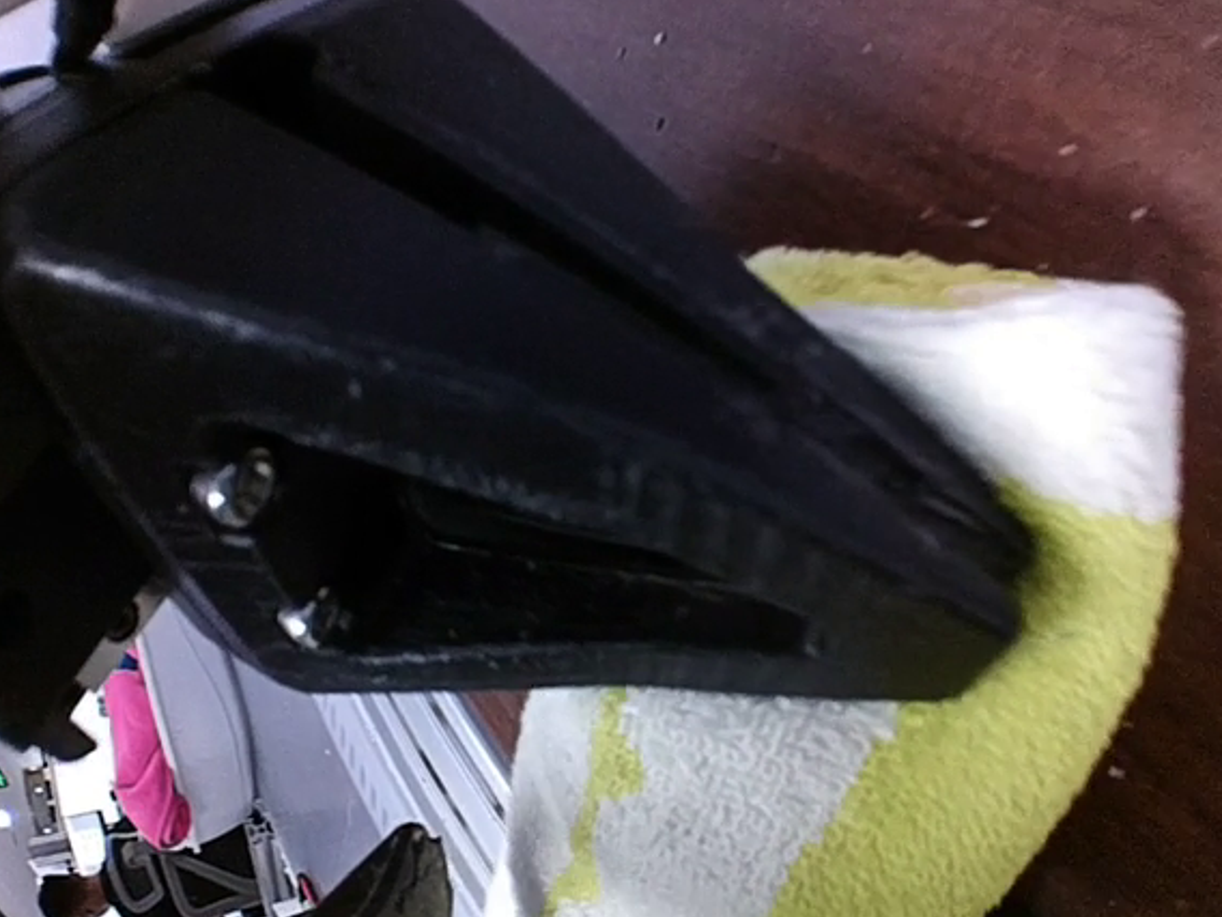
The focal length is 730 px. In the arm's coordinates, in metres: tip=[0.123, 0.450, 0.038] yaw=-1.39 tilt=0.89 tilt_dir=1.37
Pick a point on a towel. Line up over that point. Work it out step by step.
Towel: at (732, 844)
Where the gripper would land: (666, 864)
Offset right in the picture ≈ 0.018 m
Offset up in the picture ≈ 0.016 m
Picture right, in the arm's axes = (cos(yaw), sin(yaw)) = (cos(-1.39), sin(-1.39)) = (0.180, -0.984)
Picture up, in the arm's axes = (-sin(yaw), cos(yaw)) = (0.984, 0.180)
Move = offset right · picture right + offset up · picture up = 0.018 · (0.180, -0.984) + 0.016 · (0.984, 0.180) = (0.019, -0.015) m
Target = tip + move = (0.123, 0.450) + (0.019, -0.015) = (0.142, 0.435) m
Length of the move = √(0.019² + (-0.015)²) = 0.024 m
Lined up already (within 0.02 m)? 0.024 ≥ 0.02, so no
